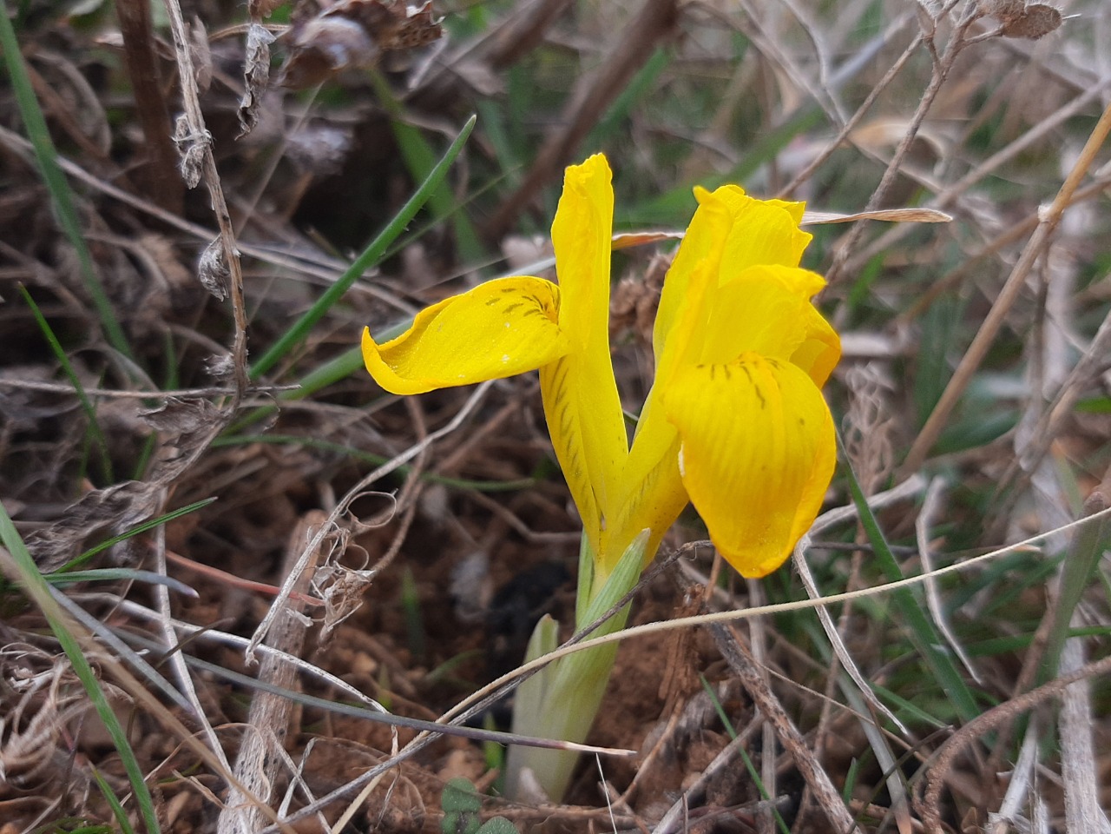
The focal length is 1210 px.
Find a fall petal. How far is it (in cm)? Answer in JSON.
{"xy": [752, 455], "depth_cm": 12.8}
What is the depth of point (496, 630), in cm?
18.7
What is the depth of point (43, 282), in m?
0.186
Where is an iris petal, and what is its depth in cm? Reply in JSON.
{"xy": [590, 348], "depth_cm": 14.7}
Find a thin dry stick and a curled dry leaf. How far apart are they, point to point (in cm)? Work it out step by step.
Thin dry stick: pixel (174, 638), depth ≈ 15.4 cm
Curled dry leaf: pixel (879, 215), depth ≈ 16.0 cm
Gap across the image ≈ 10.6 cm
Depth gap = 16.0 − 15.4 = 0.6 cm
Total distance = √(gap across the image² + depth gap²) = √(10.6² + 0.6²) = 10.6 cm
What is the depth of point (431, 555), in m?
0.206
